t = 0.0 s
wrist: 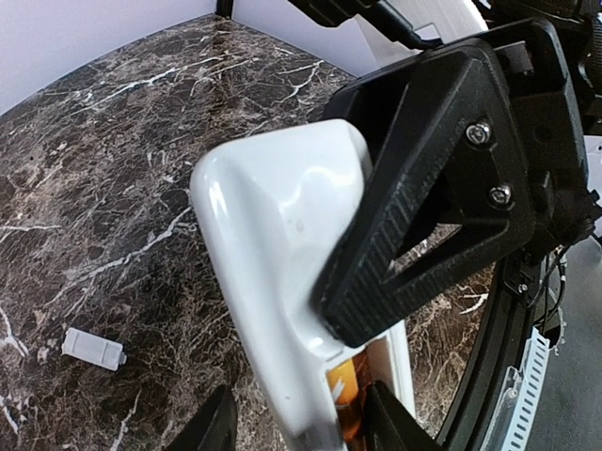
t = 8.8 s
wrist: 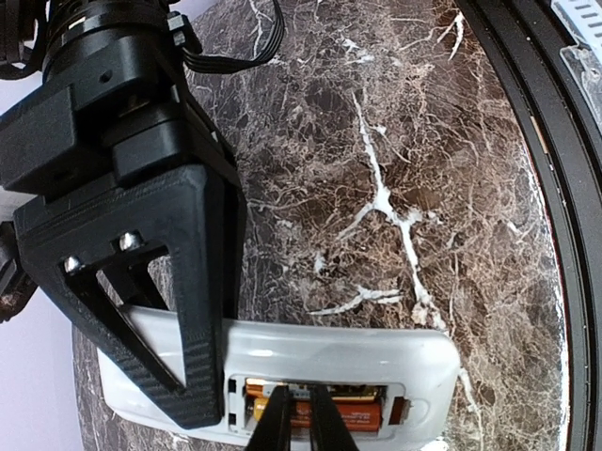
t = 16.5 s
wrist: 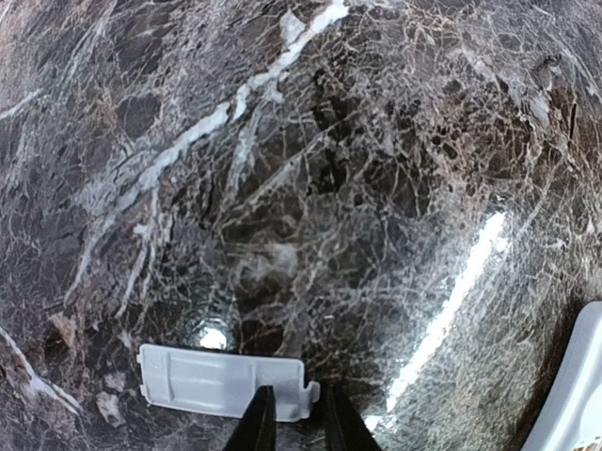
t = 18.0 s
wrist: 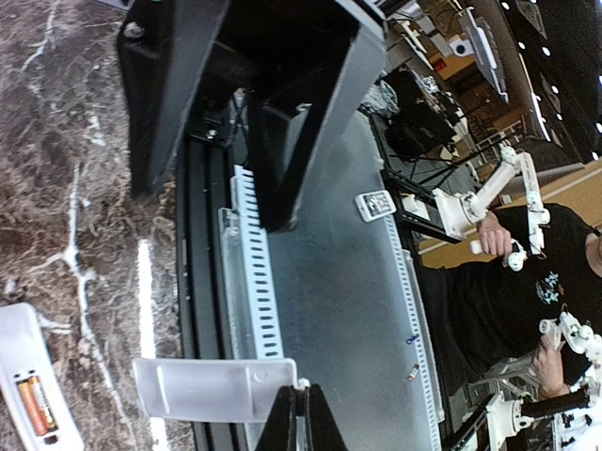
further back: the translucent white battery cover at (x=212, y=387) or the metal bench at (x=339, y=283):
The metal bench.
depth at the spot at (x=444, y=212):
883 mm.
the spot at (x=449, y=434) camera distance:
549 mm.
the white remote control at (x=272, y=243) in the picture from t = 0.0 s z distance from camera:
69 mm.
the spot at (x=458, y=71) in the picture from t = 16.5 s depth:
92 mm.
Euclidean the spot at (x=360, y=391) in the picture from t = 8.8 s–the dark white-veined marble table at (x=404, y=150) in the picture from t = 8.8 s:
179 mm.
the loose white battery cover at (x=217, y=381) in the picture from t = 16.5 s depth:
95 mm.
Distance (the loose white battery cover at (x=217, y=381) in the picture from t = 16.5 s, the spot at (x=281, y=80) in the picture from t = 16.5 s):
99 mm.
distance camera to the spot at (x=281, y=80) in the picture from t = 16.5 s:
95 mm.
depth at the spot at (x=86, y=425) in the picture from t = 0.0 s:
190 mm.
